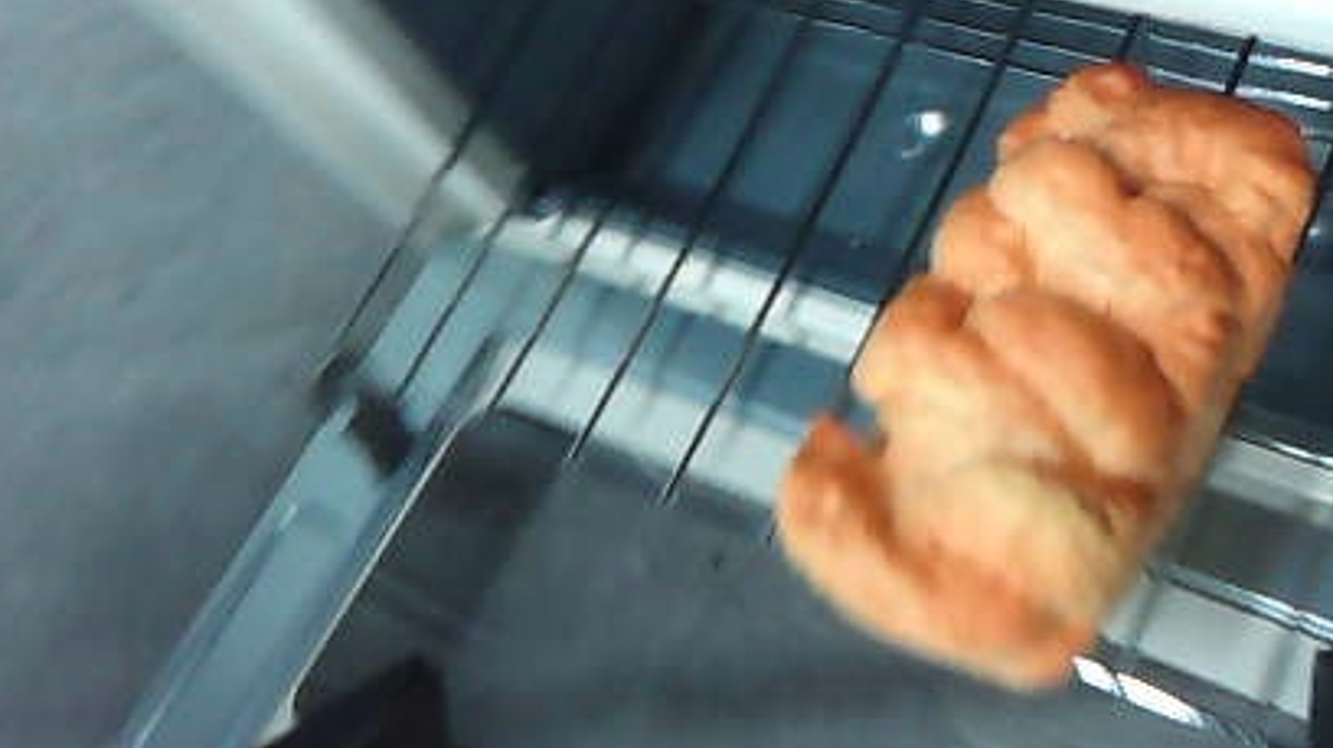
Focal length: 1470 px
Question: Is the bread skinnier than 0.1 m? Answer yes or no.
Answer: Yes

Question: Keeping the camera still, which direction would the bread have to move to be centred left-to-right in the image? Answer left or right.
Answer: Left

